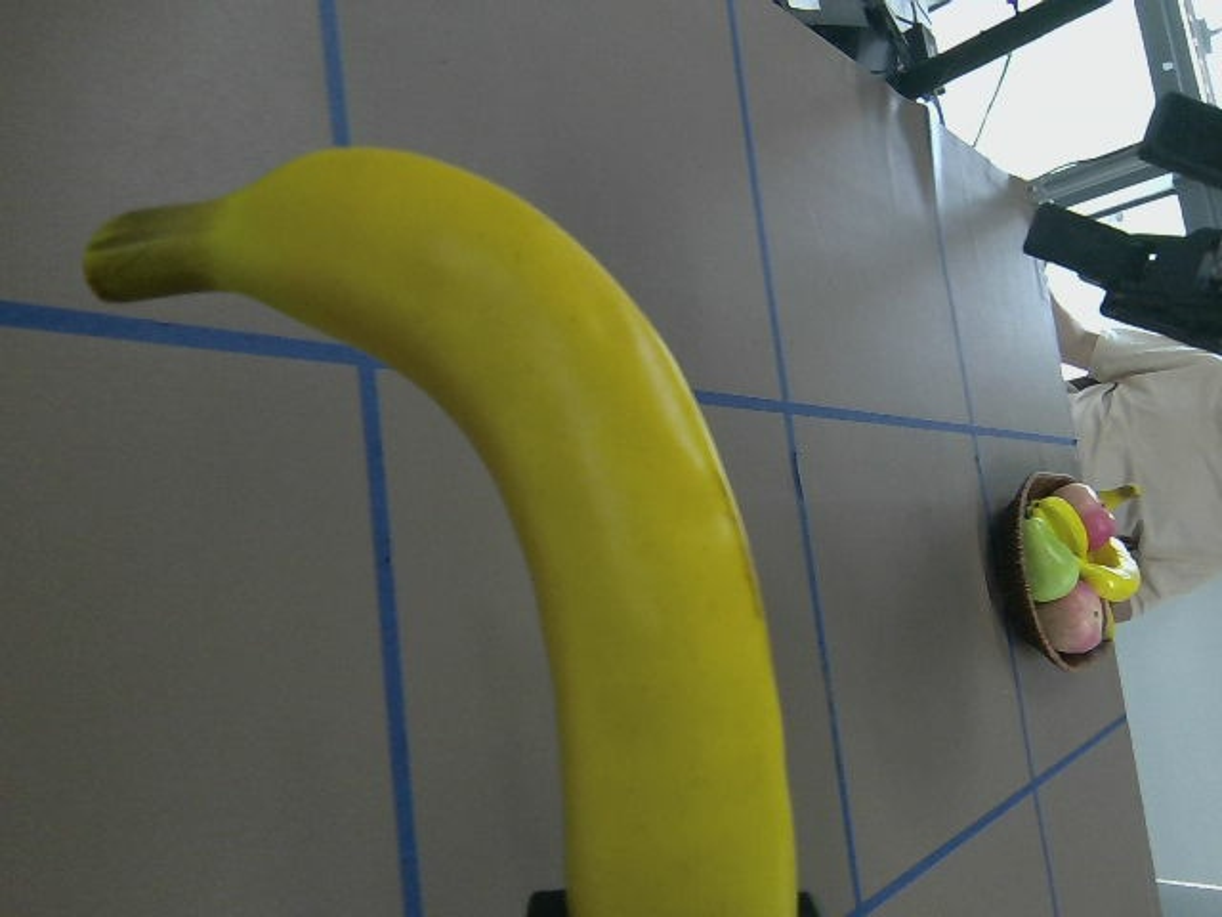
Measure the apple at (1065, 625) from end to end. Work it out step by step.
Actual size ≈ 7.1 cm
Edge pixels: (1045, 635), (1102, 608)
Size in pixels = √((1102 − 1045)² + (635 − 608)²) = 63 px
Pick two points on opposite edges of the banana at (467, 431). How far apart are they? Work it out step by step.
Actual size ≈ 14.7 cm
Edge pixels: (271, 175), (794, 857)
Size in pixels = √((794 − 271)² + (857 − 175)²) = 859 px
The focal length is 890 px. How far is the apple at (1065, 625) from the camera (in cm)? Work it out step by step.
Depth = focal length × actual size / size in pixels = 890 × 7.1 / 63 = 100.3 cm
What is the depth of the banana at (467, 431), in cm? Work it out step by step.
Depth = focal length × actual size / size in pixels = 890 × 14.7 / 859 = 15.2 cm
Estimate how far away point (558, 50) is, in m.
0.594
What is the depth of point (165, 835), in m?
0.343
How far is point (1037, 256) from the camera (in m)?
0.345
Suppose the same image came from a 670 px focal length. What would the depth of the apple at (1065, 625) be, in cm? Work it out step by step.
Depth = focal length × actual size / size in pixels = 670 × 7.1 / 63 = 75.5 cm
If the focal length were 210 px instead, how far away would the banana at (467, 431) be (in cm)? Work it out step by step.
Depth = focal length × actual size / size in pixels = 210 × 14.7 / 859 = 3.6 cm
